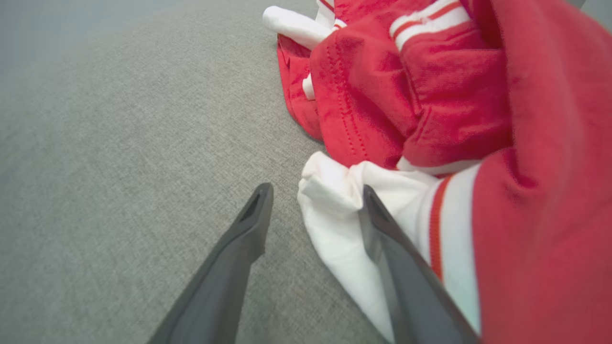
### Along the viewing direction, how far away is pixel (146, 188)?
13.3 centimeters.

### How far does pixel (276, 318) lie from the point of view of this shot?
8.9 centimeters.

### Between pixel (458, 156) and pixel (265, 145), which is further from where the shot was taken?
Pixel (265, 145).

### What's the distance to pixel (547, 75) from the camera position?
6.0 centimeters.

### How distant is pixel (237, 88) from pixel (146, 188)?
9.6 centimeters.

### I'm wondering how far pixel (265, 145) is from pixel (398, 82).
8.0 centimeters.

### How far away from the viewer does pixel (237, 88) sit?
18.3 centimeters.

